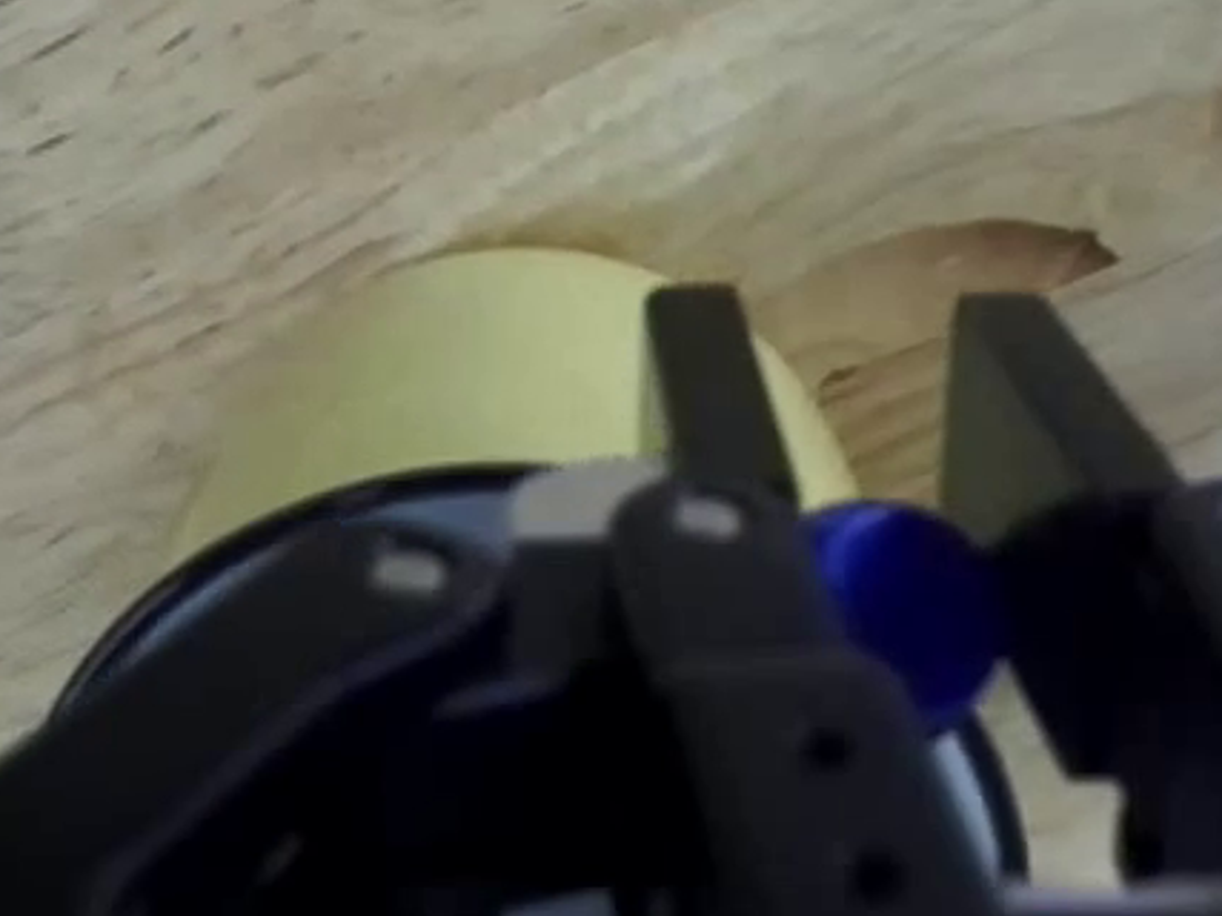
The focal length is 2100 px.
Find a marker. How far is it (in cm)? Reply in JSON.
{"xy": [908, 608], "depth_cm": 15.6}
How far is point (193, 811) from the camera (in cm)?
9.9
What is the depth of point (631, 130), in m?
0.263
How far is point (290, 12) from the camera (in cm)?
26.1
